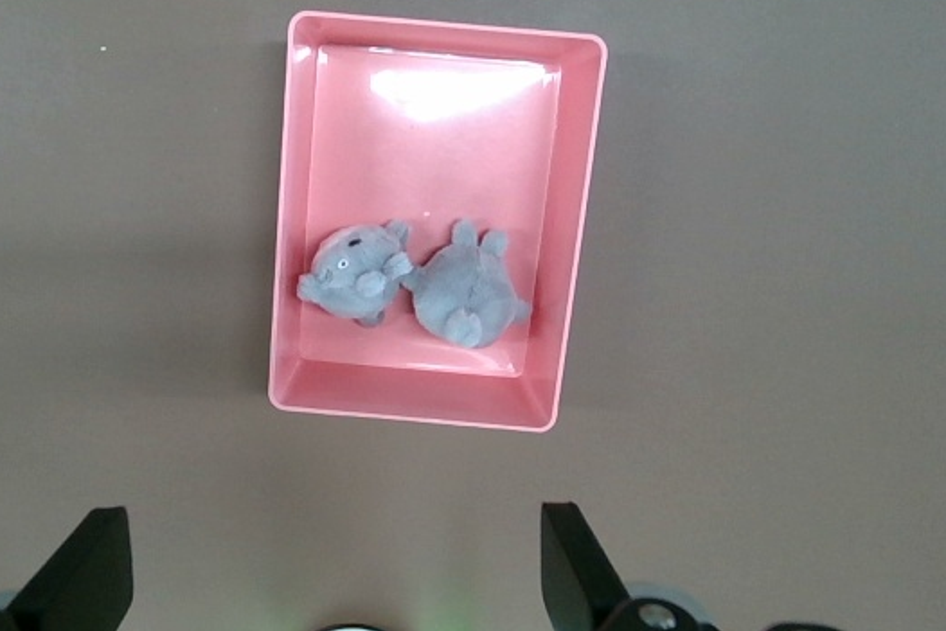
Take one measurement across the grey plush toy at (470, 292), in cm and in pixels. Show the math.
Physical span ≈ 9.0 cm
Opposite edges: (433, 333), (502, 259)
Span in the image = sqrt((502 - 433)^2 + (333 - 259)^2) = 101 px
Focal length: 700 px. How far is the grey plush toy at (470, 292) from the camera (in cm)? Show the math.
Depth = focal length * physical span / span in the image = 700 * 9.0 / 101 = 62.4 cm
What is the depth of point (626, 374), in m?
0.673
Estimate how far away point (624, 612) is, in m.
0.108
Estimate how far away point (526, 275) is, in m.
0.658
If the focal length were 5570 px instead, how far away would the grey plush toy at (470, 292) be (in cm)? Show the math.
Depth = focal length * physical span / span in the image = 5570 * 9.0 / 101 = 496.3 cm
